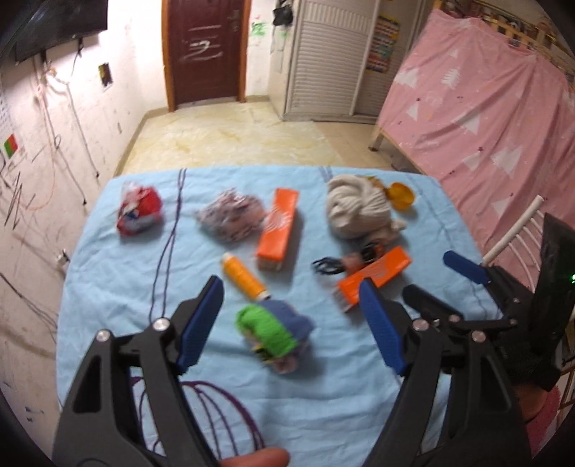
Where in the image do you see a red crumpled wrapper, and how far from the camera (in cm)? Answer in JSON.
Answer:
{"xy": [138, 212], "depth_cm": 20.0}

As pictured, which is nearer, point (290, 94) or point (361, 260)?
point (361, 260)

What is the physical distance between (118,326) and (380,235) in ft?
0.935

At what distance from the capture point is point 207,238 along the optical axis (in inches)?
8.84

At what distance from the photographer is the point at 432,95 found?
3.663 ft

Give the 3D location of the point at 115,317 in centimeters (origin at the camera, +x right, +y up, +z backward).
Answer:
(-16.8, -8.7, -14.9)

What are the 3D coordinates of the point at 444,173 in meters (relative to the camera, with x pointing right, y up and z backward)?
(1.029, 0.361, -1.198)

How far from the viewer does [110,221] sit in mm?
212

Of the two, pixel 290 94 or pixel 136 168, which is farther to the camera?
pixel 290 94

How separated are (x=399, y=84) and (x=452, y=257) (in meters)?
1.762

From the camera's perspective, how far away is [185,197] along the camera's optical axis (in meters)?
0.253

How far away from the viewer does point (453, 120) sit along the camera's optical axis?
3.415ft

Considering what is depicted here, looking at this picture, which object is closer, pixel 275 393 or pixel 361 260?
pixel 275 393

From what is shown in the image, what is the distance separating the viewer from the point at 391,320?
7.8cm

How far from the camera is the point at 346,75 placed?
5.720 feet

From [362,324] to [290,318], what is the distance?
8.3 cm

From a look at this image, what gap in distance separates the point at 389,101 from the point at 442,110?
1.666 feet

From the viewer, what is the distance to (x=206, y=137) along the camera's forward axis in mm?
1700
